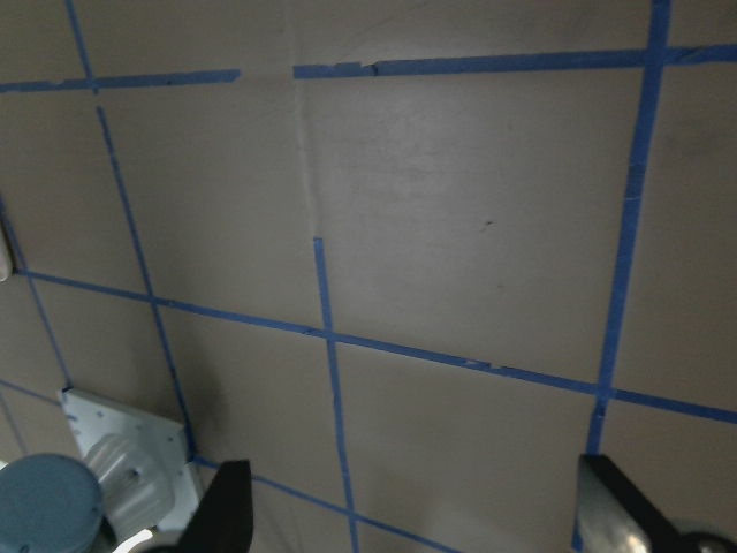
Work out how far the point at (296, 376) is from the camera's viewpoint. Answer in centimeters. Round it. Approximately 57 cm
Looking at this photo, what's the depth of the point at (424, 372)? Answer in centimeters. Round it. Approximately 49 cm
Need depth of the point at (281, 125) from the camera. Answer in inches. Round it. Approximately 17 in
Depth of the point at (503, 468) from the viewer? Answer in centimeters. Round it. Approximately 49 cm
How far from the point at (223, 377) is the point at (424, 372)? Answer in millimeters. Approximately 262 mm
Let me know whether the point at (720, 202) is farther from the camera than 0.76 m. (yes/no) No
